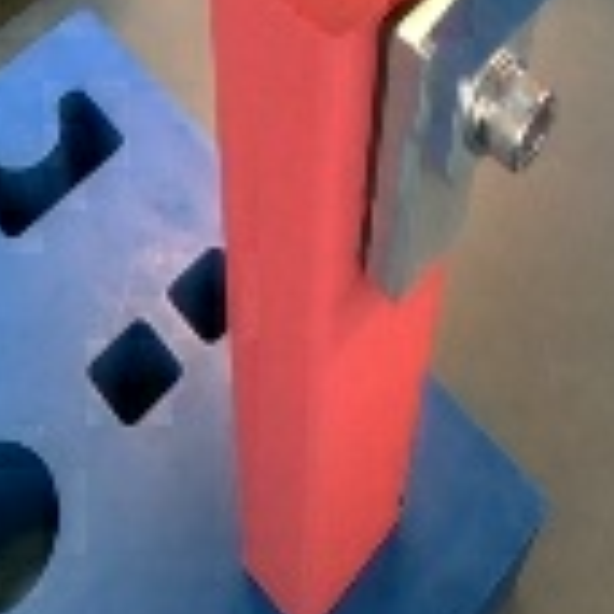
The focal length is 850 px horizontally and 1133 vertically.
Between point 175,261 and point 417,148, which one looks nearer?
point 417,148

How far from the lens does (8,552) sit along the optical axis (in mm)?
282

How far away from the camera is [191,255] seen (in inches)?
11.13

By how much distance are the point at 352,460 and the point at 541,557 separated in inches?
5.01

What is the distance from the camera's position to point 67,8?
1.351 feet

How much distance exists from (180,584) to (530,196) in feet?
0.670

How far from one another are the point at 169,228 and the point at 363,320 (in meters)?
0.139

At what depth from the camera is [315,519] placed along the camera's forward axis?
0.191 m

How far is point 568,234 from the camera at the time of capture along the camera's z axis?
0.351m

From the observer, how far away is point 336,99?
12.3cm

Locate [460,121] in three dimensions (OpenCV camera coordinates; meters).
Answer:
(0.022, -0.020, 0.121)

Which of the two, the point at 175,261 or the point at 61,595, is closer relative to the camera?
the point at 61,595

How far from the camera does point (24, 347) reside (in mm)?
266

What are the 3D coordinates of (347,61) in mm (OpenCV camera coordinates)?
(6, -26, 119)

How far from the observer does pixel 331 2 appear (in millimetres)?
118

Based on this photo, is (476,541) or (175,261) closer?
(476,541)

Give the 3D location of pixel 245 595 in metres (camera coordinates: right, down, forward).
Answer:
(-0.017, 0.060, 0.232)

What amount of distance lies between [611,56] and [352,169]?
0.302 metres

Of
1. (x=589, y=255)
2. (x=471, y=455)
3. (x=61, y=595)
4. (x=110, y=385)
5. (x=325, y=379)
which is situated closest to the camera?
(x=325, y=379)

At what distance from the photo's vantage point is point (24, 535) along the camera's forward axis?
0.284 meters

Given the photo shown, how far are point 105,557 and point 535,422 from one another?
6.41 inches

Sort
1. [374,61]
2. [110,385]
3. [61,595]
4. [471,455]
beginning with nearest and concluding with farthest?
[374,61] → [61,595] → [471,455] → [110,385]

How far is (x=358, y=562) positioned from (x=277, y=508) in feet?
0.129
